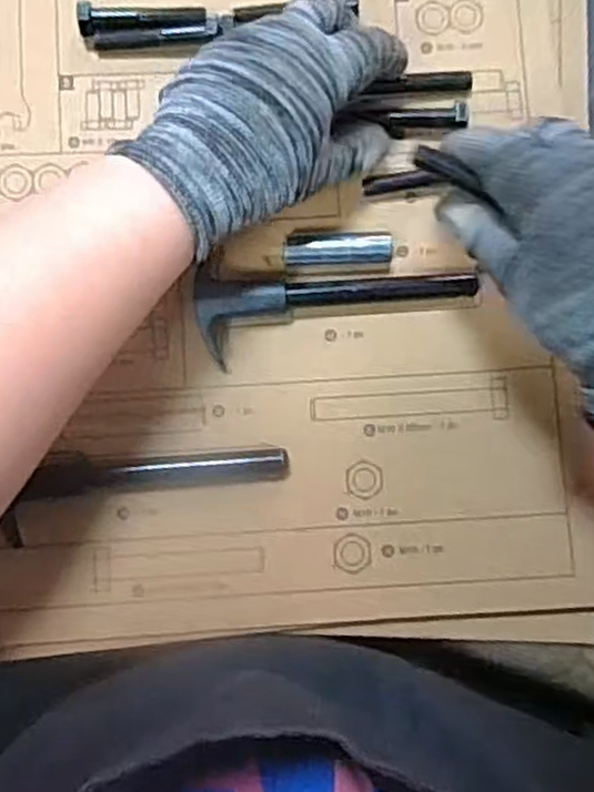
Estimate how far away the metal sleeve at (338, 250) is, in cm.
37.0
